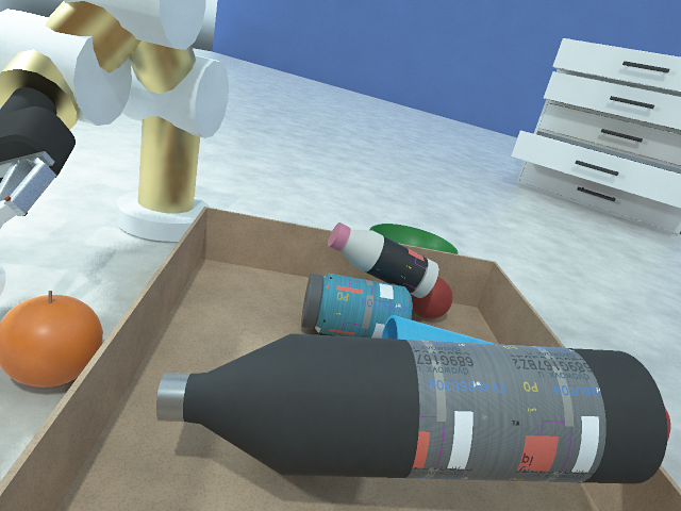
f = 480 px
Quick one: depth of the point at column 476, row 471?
29.2 centimeters
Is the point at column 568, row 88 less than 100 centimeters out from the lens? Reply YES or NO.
NO
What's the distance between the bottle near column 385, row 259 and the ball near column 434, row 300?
10.2 centimeters
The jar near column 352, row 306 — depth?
50.5 centimeters
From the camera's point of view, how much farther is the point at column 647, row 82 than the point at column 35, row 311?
100.7 centimeters
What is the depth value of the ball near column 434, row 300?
59.3 centimeters
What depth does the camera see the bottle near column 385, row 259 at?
53.4 centimeters
